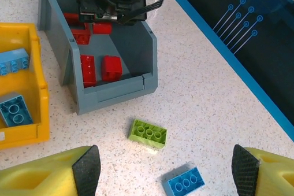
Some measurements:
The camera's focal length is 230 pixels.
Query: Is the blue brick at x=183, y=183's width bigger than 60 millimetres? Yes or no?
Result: No
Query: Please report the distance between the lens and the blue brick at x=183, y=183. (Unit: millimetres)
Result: Around 372 millimetres.
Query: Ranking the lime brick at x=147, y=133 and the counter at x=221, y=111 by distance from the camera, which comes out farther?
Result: I think the counter.
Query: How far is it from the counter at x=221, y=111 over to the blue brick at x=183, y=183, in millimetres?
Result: 211 millimetres or so.
